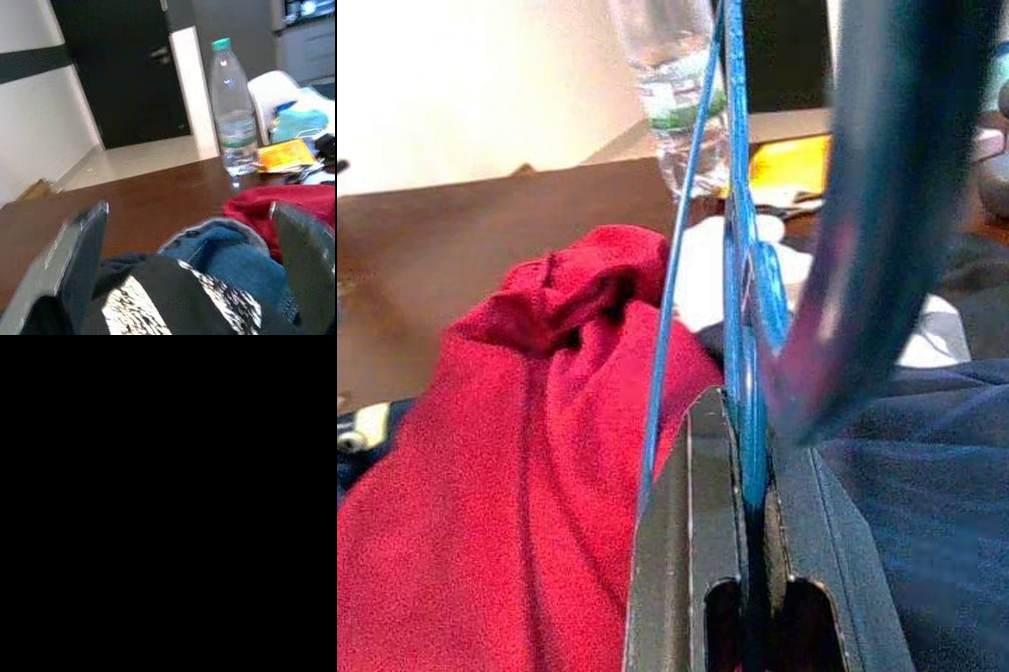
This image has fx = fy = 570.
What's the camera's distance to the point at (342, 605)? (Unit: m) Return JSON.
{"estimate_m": 0.170}
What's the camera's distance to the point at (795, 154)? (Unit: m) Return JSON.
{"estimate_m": 0.540}
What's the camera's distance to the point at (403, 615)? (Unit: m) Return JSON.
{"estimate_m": 0.160}
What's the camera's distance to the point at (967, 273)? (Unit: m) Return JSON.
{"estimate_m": 0.294}
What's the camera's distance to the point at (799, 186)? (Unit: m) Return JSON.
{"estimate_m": 0.475}
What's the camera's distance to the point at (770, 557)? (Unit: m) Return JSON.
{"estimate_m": 0.070}
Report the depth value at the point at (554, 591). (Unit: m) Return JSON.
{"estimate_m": 0.151}
